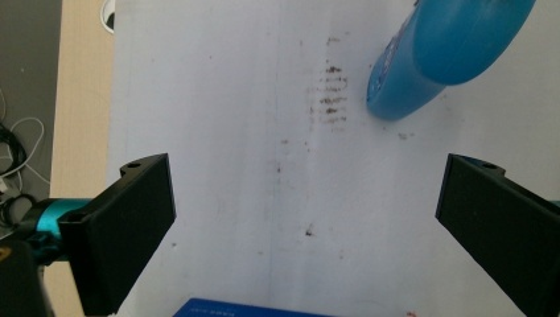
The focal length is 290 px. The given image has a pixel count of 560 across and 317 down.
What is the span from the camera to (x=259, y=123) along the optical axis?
0.322 m

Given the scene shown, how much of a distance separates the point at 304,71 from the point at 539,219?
280 mm

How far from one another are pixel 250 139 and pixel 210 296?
183 millimetres

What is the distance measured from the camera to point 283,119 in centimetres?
32.0

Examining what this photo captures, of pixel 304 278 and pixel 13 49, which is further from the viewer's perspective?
pixel 13 49

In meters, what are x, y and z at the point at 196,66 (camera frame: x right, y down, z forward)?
(-0.098, -0.107, 0.333)

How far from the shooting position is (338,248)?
30.9 centimetres

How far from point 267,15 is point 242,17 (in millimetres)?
29

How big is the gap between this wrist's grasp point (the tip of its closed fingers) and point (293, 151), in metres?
0.204

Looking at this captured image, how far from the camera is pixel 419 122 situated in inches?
11.97

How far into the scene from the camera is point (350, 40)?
1.030 ft

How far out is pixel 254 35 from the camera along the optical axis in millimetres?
326

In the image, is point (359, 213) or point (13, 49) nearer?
point (359, 213)

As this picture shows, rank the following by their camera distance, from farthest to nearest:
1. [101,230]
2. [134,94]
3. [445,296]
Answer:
[134,94]
[445,296]
[101,230]

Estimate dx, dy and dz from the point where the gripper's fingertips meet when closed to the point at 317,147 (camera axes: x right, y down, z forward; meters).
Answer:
(0.031, -0.020, 0.201)

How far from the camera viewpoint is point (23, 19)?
1152mm

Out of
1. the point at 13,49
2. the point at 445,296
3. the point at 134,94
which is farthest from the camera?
the point at 13,49

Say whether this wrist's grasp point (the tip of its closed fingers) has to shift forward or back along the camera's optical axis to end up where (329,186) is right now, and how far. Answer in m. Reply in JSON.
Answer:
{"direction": "forward", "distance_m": 0.198}

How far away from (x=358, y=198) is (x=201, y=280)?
19.9 cm

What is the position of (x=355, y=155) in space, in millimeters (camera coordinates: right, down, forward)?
(82, -4, 310)

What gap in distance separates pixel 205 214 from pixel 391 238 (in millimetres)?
206

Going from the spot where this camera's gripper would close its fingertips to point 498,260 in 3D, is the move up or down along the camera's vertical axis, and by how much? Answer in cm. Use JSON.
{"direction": "down", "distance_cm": 2.0}

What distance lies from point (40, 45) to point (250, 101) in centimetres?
129.5

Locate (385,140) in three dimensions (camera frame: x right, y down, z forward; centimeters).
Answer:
(11.2, -1.9, 30.7)

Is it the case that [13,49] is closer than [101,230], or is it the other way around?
[101,230]

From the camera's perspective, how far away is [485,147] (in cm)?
29.6

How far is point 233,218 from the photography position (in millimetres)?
322
